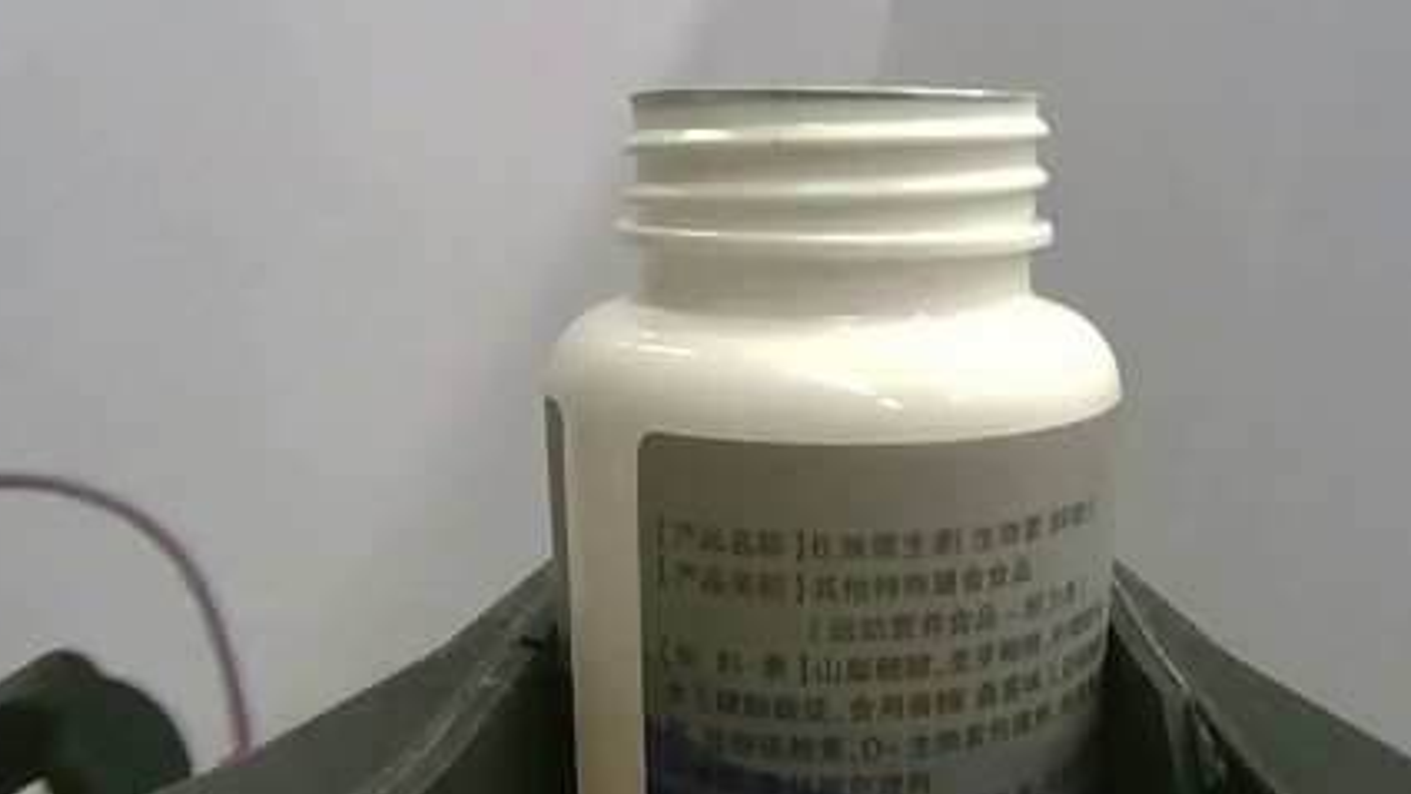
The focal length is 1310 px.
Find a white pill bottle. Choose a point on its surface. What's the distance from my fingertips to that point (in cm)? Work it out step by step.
Where the fingertips would meet: at (838, 578), depth ≈ 14.9 cm
White pill bottle: at (831, 443), depth ≈ 9.3 cm
Forward = object depth - fingertip depth = 9.3 - 14.9 = -5.6 cm
Right of the fingertips ≈ 0.0 cm
Down from the fingertips ≈ -1.7 cm
Straight-line distance = √(forward² + right² + down²) = √((-5.6)² + 0.0² + (-1.7)²) = 5.9 cm
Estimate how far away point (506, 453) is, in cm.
97.1
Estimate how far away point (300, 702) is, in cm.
93.4
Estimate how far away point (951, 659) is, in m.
0.097
